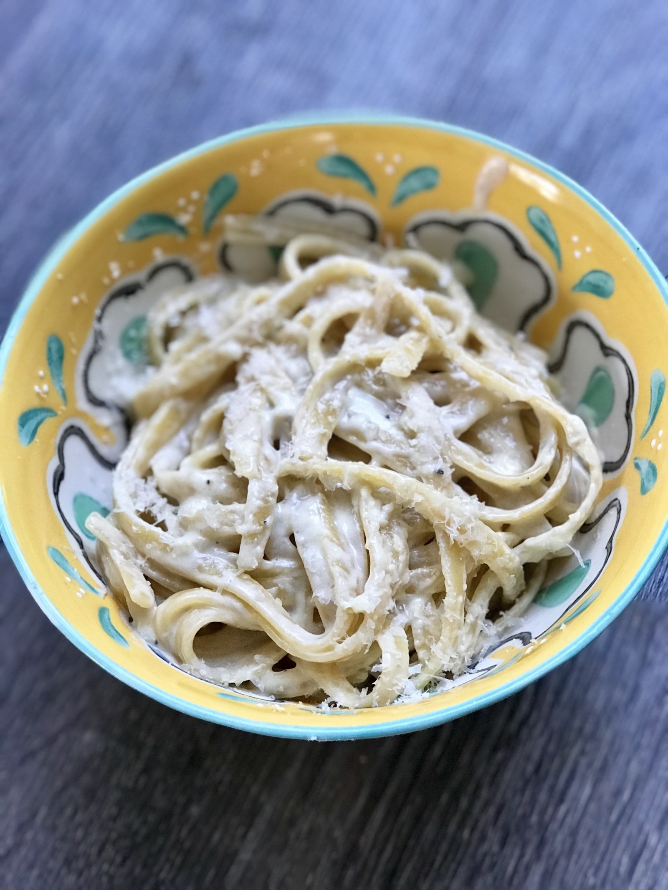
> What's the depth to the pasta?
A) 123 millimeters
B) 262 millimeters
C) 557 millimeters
B) 262 millimeters
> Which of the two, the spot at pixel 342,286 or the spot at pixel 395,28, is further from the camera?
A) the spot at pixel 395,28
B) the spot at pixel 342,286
A) the spot at pixel 395,28
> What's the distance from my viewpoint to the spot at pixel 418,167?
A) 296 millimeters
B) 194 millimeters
A) 296 millimeters
